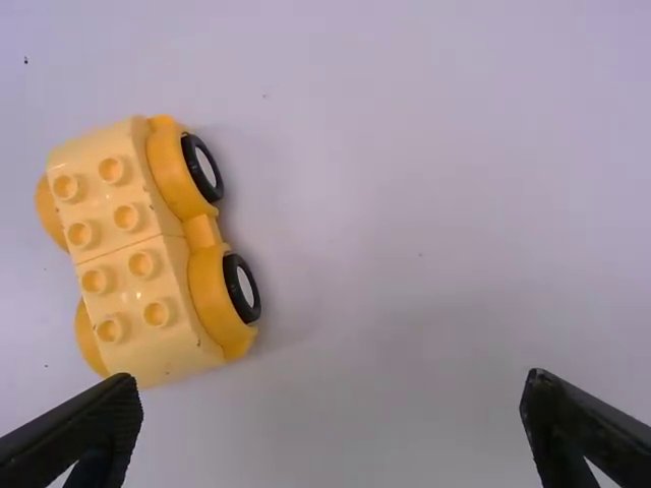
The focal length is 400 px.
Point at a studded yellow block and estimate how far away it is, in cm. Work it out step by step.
Location: (120, 202)
Endpoints: (99, 131), (181, 377)
Span in the image = sqrt((181 - 99)^2 + (377 - 131)^2) = 259 px
Actual span ≈ 8.7 cm
Distance = focal length * actual span / span in the image = 400 * 8.7 / 259 = 13.4 cm
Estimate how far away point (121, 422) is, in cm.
8.8
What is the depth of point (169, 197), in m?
0.135
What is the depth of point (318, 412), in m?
0.159
